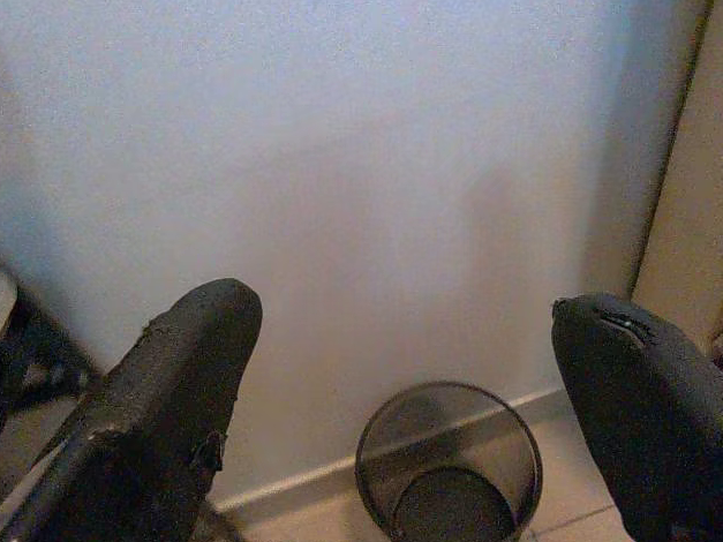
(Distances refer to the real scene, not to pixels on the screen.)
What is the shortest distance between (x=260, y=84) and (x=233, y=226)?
0.485 ft

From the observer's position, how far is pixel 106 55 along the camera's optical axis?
14.92 inches

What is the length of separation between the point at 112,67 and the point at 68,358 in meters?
0.274

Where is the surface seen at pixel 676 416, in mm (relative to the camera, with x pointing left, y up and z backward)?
(-43, -20, -64)

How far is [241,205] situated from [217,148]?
0.214 feet

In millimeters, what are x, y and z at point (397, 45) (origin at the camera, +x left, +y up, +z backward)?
(-33, 210, -436)

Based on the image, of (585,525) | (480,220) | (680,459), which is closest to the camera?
(680,459)

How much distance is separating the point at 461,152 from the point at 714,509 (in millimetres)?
493

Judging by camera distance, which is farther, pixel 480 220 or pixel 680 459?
pixel 480 220

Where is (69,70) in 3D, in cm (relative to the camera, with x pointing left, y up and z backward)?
(23.4, 16.1, -37.8)

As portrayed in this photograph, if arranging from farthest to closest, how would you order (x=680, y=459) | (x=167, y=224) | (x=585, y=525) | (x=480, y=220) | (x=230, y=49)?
1. (x=585, y=525)
2. (x=480, y=220)
3. (x=167, y=224)
4. (x=230, y=49)
5. (x=680, y=459)

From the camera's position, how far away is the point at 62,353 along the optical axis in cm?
45.3

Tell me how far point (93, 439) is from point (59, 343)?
47.1cm

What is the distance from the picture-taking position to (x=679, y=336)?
0.075 meters

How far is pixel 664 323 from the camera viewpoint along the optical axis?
7.8 centimetres

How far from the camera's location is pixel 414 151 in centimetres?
50.4

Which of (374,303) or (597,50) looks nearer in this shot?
(597,50)

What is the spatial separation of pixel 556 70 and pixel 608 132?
0.118 meters

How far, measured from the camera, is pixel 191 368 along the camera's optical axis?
0.228 feet

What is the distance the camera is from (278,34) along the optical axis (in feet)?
1.323

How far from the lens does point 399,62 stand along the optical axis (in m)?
0.445

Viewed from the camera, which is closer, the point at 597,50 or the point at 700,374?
the point at 700,374

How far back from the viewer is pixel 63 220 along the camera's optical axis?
0.444 metres
